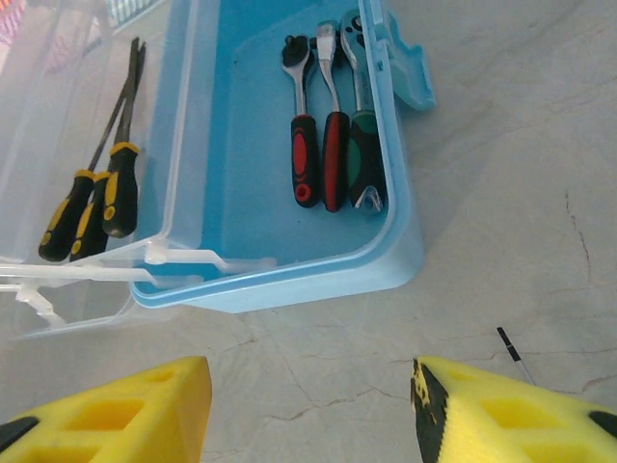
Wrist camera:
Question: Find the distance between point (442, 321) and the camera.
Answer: Around 7.5 in.

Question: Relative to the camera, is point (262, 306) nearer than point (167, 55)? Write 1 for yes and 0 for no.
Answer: 1

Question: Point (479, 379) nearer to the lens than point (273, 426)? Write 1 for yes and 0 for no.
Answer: 1

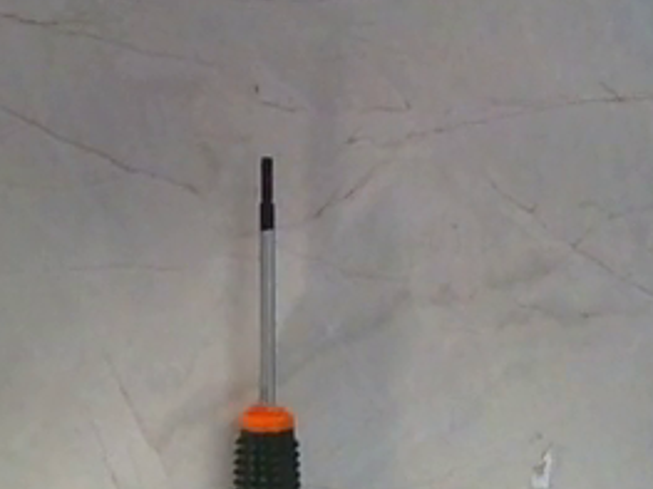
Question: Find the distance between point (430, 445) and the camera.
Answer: Around 8.7 in.

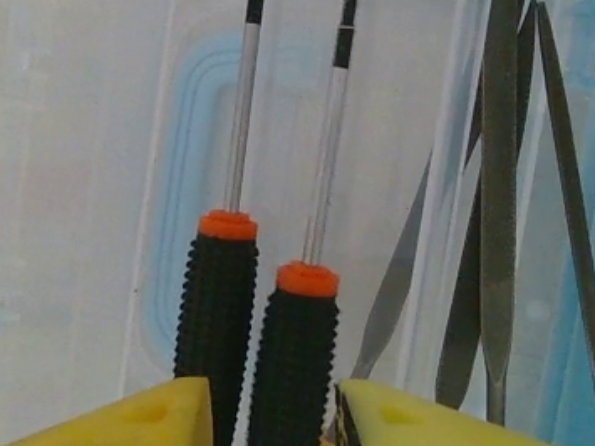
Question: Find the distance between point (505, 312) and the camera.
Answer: Around 5.7 in.

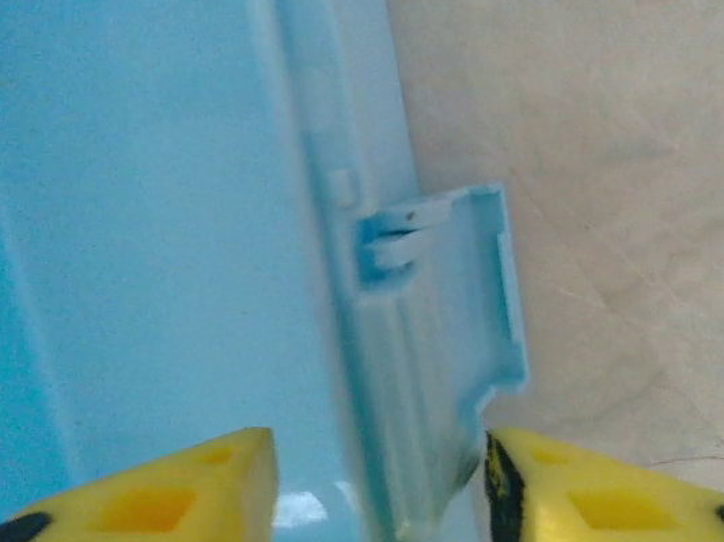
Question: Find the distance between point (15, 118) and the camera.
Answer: Around 6.3 in.

